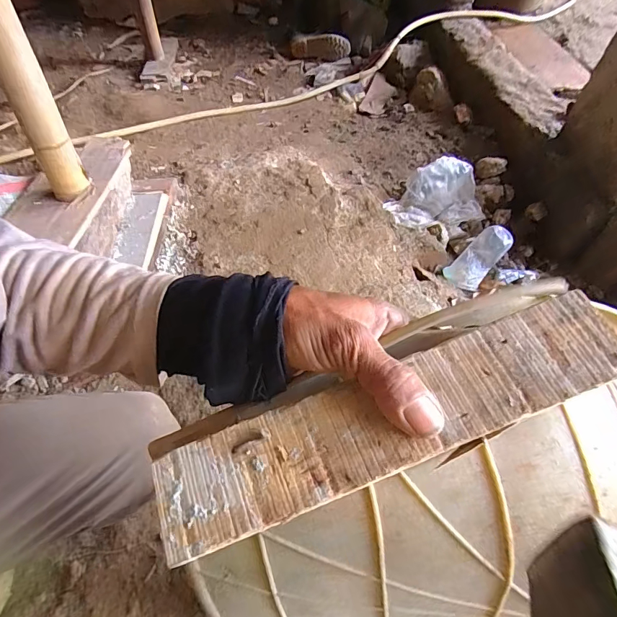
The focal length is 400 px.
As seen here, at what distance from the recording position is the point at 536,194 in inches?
43.69

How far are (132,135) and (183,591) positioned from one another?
1353 millimetres

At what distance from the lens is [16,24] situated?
618mm

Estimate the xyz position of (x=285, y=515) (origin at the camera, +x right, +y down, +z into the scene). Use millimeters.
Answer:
(-11, 101, 196)

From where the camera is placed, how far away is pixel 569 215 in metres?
1.048

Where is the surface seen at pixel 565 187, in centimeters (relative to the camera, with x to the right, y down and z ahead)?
(67.6, -31.7, 105.8)

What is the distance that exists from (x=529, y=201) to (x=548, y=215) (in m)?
0.066

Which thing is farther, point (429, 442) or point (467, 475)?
point (467, 475)

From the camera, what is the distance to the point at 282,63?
1.897m

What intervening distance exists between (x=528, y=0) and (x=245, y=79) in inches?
60.57

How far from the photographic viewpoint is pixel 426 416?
0.198m

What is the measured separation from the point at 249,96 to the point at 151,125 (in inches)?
18.51

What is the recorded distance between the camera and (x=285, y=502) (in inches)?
7.84

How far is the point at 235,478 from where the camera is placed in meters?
0.206

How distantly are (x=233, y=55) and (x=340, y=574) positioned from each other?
2.277 metres

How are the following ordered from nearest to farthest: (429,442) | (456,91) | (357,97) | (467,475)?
(429,442), (467,475), (456,91), (357,97)

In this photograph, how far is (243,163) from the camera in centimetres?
114.7

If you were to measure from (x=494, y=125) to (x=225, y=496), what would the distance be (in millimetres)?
1485

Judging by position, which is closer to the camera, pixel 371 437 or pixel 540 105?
pixel 371 437

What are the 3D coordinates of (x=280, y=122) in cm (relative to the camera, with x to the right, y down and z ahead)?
(-10.6, -71.1, 154.2)

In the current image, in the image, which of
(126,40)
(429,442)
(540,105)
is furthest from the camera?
(126,40)

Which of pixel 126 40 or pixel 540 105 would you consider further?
pixel 126 40

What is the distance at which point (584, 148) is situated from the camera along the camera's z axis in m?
1.025
